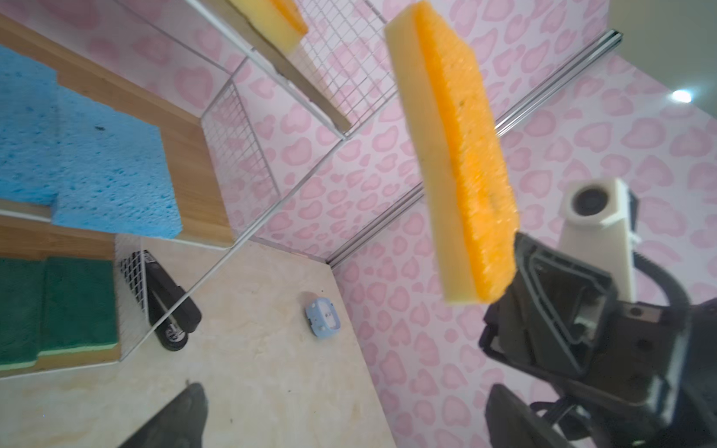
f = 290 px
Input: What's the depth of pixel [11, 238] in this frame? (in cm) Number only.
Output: 33.1
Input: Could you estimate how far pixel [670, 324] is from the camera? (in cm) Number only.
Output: 16.9
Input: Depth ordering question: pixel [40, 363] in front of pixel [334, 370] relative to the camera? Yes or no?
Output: Yes.
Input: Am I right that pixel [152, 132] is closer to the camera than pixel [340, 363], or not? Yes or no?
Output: Yes.
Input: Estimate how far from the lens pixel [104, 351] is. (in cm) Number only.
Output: 34.5
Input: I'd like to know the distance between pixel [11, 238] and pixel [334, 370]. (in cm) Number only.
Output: 60.6
